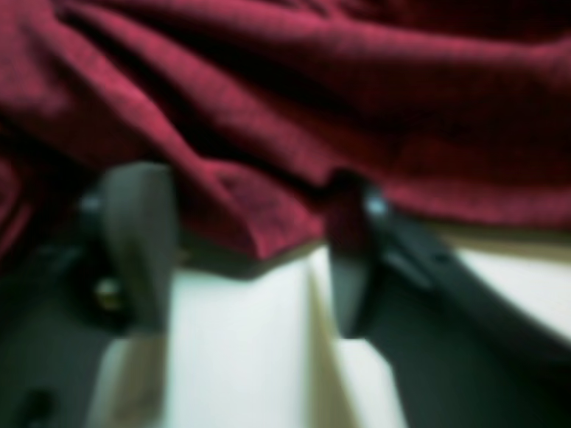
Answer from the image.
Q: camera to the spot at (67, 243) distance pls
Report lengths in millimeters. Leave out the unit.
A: 77
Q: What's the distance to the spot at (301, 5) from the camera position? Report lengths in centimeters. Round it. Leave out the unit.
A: 13
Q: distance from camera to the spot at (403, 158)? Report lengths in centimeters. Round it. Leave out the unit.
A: 14
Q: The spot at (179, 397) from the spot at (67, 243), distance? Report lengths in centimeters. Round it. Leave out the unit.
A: 6
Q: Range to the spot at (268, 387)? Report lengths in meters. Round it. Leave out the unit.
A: 0.12
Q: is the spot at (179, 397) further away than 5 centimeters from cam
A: yes
